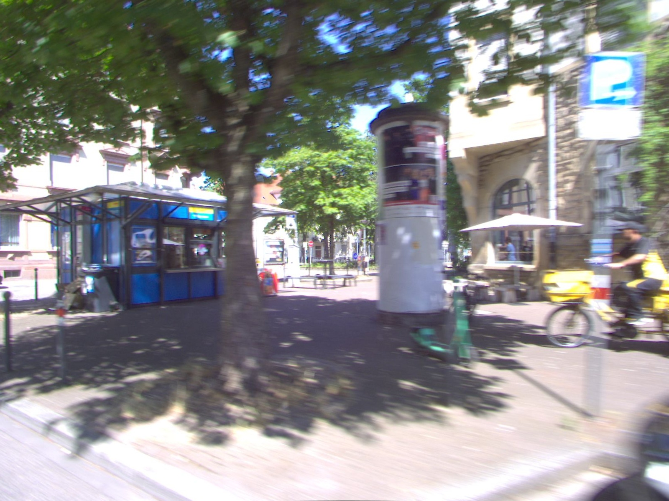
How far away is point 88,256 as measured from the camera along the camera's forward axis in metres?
11.0

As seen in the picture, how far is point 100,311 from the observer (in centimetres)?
983

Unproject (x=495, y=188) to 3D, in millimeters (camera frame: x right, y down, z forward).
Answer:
(5048, -1852, 12751)

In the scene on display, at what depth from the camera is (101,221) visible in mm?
11152

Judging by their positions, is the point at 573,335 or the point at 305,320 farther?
the point at 305,320

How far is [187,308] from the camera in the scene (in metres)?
10.4

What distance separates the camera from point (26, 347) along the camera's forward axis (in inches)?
266

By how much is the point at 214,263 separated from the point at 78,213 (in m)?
3.82

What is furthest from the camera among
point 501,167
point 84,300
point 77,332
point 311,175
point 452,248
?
point 311,175

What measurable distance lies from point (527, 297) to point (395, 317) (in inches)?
224

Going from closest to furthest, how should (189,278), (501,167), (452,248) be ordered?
(189,278) < (501,167) < (452,248)

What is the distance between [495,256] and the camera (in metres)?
13.0

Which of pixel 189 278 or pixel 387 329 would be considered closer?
pixel 387 329

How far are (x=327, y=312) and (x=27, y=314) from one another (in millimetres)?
6662

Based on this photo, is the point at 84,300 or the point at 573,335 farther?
the point at 84,300

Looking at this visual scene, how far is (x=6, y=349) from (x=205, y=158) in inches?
196

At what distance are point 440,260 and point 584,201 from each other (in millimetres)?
4721

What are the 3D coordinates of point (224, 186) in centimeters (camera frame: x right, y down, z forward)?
(-109, -61, 415)

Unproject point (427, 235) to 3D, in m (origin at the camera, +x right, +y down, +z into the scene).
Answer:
(1.75, -0.27, 7.70)

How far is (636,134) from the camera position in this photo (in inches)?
132

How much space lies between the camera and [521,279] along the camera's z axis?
11623 mm

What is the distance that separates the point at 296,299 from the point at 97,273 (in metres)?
5.08

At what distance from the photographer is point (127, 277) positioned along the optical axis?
1011 cm
